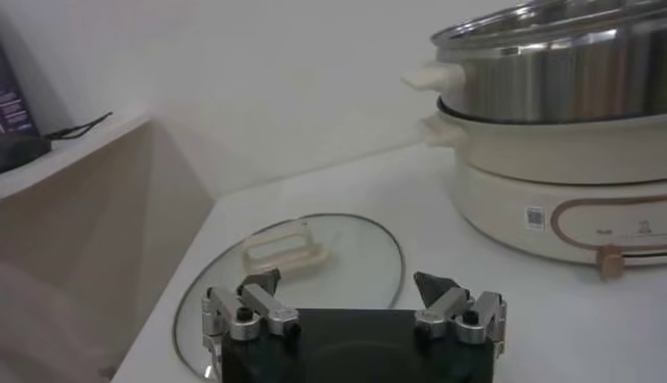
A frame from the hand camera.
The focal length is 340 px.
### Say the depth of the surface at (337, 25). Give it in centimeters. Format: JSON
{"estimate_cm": 60.6}

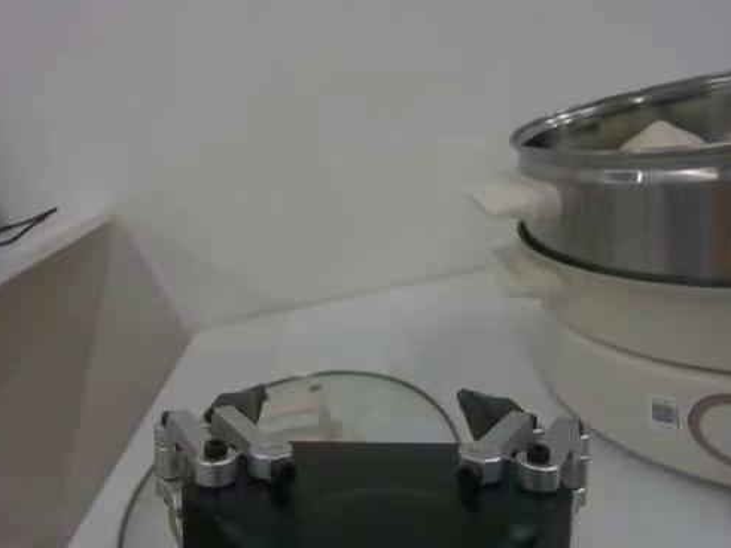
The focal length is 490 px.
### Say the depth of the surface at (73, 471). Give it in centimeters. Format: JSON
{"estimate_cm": 82.6}

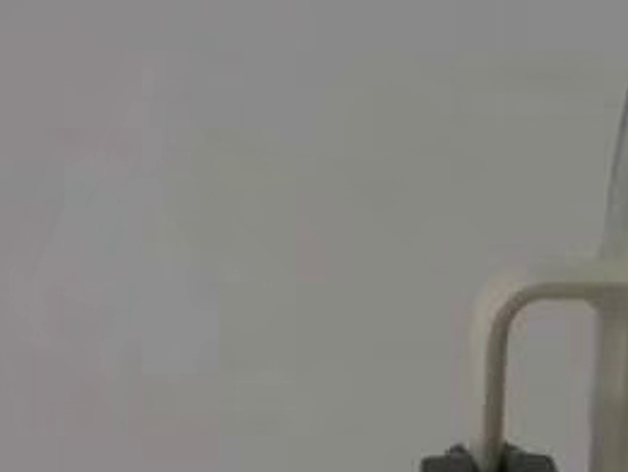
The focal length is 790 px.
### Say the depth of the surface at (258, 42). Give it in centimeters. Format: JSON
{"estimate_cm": 51.9}

